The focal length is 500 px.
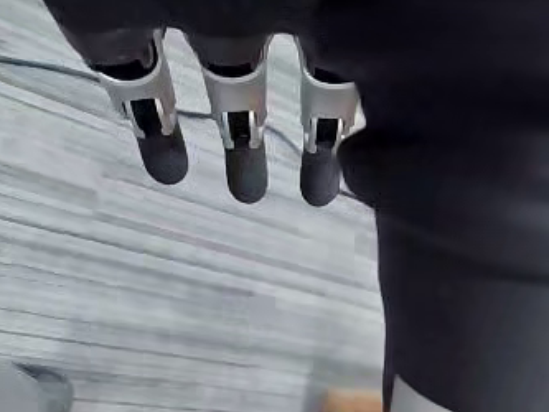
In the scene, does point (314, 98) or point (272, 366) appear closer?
point (314, 98)

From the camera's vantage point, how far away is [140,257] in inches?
24.32

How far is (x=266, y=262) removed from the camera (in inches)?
27.23

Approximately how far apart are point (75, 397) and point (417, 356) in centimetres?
57.2

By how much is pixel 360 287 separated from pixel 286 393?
198mm

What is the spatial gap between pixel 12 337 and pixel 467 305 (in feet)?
1.900

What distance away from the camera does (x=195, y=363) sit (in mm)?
618

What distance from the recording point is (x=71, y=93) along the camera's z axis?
628mm

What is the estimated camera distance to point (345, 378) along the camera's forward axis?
708 millimetres

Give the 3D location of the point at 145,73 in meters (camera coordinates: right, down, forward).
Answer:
(-0.033, -0.034, 0.142)

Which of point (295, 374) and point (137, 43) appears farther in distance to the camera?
point (295, 374)

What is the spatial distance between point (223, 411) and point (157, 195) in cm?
28.3

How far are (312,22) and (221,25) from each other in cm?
2.6

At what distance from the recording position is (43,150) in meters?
0.600

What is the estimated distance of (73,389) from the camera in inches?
21.80

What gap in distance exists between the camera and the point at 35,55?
2.039 ft

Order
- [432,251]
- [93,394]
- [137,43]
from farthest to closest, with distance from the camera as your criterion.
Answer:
[93,394]
[137,43]
[432,251]

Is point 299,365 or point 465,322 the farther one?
point 299,365

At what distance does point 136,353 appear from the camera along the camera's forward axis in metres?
0.591

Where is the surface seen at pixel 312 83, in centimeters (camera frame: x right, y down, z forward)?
(1.1, -3.4, 14.3)

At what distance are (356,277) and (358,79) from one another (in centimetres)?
71.5

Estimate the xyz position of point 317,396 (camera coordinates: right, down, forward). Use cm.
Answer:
(6.0, 27.1, 68.2)

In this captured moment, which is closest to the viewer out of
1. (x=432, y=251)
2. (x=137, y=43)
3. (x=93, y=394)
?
(x=432, y=251)
